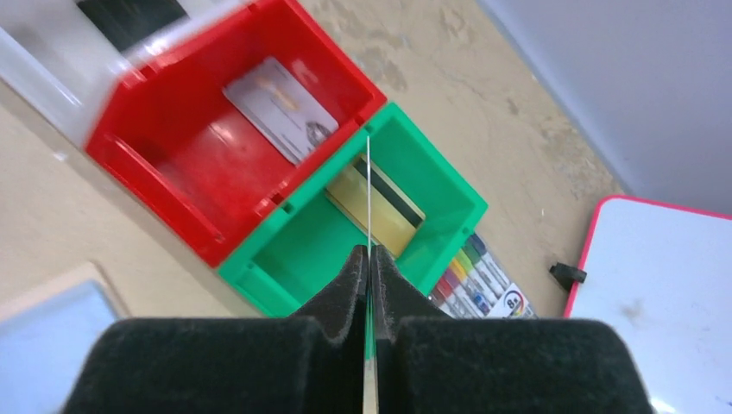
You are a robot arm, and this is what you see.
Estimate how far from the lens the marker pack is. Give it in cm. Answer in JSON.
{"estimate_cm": 37.3}
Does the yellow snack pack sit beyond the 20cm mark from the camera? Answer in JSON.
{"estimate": null}
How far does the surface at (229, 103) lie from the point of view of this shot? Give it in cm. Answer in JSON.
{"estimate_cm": 32.1}
